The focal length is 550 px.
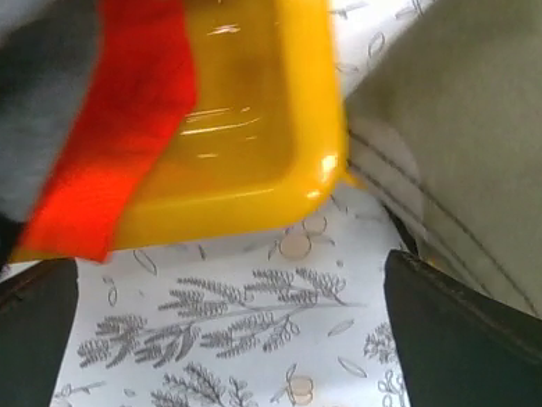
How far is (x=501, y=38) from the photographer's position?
148 mm

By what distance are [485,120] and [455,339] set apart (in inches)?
2.69

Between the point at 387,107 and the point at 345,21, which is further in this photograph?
the point at 345,21

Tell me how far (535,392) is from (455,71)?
3.77 inches

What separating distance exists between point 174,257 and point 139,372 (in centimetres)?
5.2

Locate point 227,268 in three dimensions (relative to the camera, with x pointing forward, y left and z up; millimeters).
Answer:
(203, 16, -24)

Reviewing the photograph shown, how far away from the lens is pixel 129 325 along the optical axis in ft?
0.682

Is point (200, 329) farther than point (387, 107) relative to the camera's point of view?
Yes

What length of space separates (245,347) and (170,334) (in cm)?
3.0

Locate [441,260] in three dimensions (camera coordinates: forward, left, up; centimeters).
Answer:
(14.9, -4.5, -1.5)

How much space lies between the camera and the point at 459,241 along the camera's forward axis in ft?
0.486

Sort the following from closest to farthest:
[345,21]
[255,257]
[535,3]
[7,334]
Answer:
[7,334] → [535,3] → [345,21] → [255,257]

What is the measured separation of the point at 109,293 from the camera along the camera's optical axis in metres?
0.203

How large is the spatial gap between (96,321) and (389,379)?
4.63 inches

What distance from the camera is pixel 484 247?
0.150 metres

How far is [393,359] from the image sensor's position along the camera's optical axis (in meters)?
0.218

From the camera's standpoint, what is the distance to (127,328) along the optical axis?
0.208 m

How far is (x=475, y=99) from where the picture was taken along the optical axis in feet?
0.485

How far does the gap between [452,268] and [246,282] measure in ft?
0.265

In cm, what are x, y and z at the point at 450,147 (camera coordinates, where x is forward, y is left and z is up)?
(14.7, -4.7, 1.5)

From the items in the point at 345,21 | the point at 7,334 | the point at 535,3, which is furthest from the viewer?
the point at 345,21

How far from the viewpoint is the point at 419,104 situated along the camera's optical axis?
0.149 metres

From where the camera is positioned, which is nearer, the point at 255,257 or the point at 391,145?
the point at 391,145
